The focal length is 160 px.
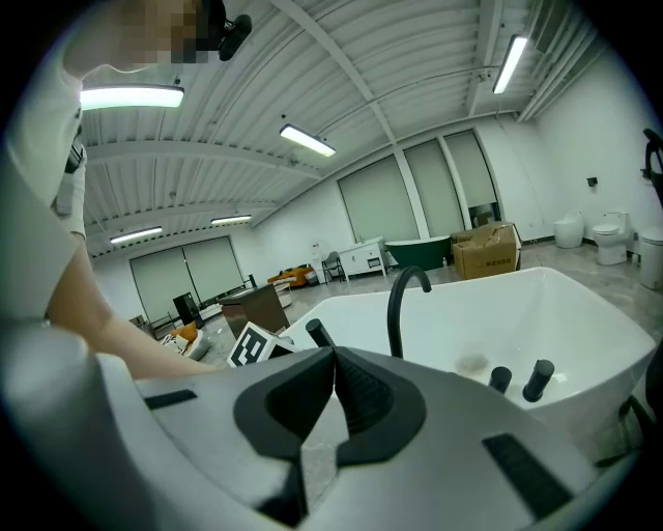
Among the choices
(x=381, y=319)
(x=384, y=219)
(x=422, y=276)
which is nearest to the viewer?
(x=422, y=276)

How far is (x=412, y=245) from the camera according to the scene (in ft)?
8.657

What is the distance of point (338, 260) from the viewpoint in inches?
159.84

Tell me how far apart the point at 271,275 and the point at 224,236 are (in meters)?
2.195

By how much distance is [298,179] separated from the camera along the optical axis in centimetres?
369.6

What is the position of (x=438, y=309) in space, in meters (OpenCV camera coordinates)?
(0.590, 0.232, 0.766)

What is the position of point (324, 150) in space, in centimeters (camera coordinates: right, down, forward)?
(-14.7, -199.9, 230.5)

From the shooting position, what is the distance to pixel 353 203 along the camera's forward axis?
3.749 metres

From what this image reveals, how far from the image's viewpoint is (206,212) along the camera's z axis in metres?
2.991

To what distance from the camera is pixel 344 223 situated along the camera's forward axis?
3928 millimetres

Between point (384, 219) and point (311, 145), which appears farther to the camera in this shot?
point (384, 219)

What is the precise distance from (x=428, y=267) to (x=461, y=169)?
2184 millimetres

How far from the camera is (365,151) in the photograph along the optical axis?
2982 millimetres

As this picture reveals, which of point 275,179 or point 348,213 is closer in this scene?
point 275,179

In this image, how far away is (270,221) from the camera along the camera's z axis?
16.881ft

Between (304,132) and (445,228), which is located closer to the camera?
(304,132)

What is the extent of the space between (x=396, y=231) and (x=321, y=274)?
224.7 centimetres

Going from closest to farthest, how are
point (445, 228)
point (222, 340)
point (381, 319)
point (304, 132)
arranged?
point (381, 319) < point (304, 132) < point (222, 340) < point (445, 228)

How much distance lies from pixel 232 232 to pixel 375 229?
460.6 cm

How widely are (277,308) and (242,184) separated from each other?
290.5cm

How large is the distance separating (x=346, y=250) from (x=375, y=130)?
2.624 meters

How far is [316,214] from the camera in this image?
4241mm

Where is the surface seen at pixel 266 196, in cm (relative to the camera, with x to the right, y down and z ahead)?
(-186.9, -200.8, 397.5)
